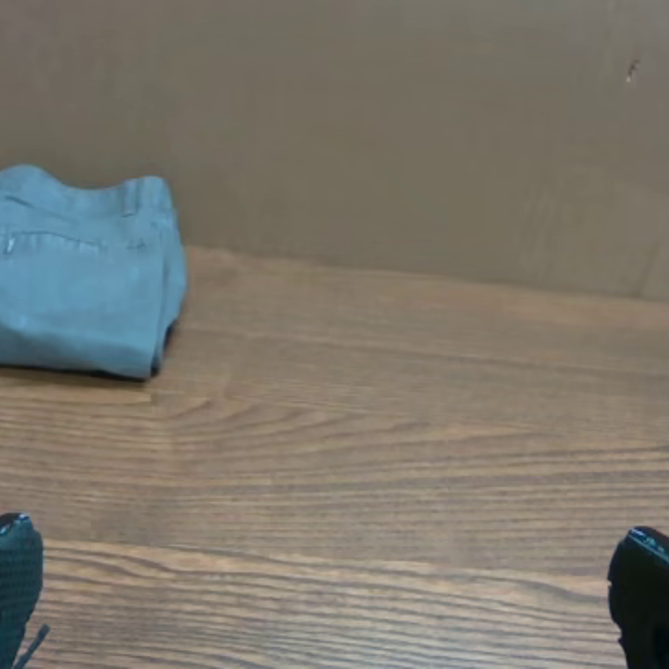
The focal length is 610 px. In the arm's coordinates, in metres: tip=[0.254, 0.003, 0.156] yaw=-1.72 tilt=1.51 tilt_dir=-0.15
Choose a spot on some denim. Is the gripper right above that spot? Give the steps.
Denim: at (8, 268)
Going straight down, the gripper lands: below the image
Offset right in the image ≈ -0.214 m
Offset up in the image ≈ 0.325 m
Image right, in the arm's axes = (cos(yaw), sin(yaw)) = (cos(-1.72), sin(-1.72)) = (-0.149, -0.989)
Image up, in the arm's axes = (-sin(yaw), cos(yaw)) = (0.989, -0.149)
Move = offset right * image right + offset up * image up = -0.214 * (-0.149, -0.989) + 0.325 * (0.989, -0.149) = (0.353, 0.163) m
Goal = tip + move = (0.254, 0.003) + (0.353, 0.163) = (0.607, 0.166) m
Distance to move = sqrt(0.353^2 + 0.163^2) = 0.389 m
Lined up (within 0.02 m)? 0.389 >= 0.02, so no
